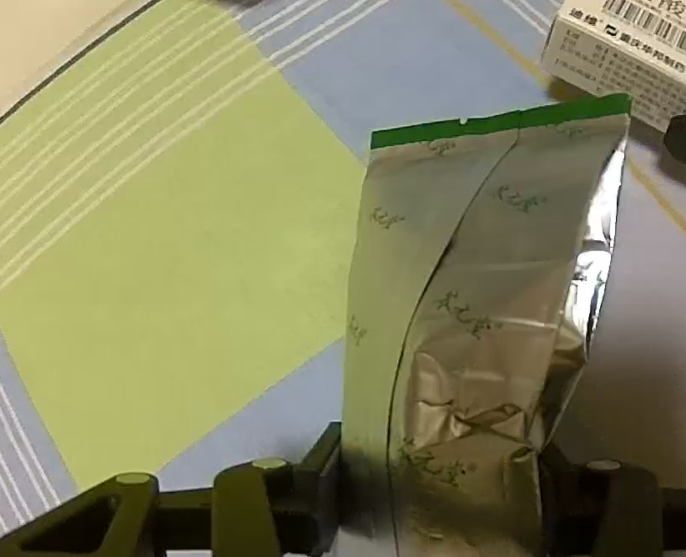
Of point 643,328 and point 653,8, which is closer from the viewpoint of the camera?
point 653,8

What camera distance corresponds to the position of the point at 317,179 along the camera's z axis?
21.5 cm

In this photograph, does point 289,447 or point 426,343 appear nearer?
point 426,343

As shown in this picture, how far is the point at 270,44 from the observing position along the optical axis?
23.5 centimetres

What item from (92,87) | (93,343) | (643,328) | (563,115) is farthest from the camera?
(92,87)

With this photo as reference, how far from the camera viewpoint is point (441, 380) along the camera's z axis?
0.111 metres

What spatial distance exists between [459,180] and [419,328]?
37mm

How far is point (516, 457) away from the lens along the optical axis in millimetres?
100

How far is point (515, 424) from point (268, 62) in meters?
0.181

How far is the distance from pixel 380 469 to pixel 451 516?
1.8 centimetres

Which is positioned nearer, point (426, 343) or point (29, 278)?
point (426, 343)

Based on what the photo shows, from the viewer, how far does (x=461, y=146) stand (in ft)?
0.462

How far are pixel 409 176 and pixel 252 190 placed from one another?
8.8 cm

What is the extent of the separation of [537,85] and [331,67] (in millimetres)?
77

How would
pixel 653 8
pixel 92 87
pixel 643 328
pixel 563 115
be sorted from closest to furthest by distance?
pixel 563 115
pixel 653 8
pixel 643 328
pixel 92 87

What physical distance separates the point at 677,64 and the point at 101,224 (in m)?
0.206

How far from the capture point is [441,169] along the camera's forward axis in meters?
0.140

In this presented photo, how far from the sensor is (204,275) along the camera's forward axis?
21.3cm

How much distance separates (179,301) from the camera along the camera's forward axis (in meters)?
0.212

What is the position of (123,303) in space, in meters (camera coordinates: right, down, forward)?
(-0.080, 0.009, 0.216)

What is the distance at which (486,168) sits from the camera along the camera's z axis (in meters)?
0.133

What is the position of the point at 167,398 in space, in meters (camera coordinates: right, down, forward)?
(-0.060, 0.040, 0.203)

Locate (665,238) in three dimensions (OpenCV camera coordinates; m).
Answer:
(0.107, -0.014, 0.189)
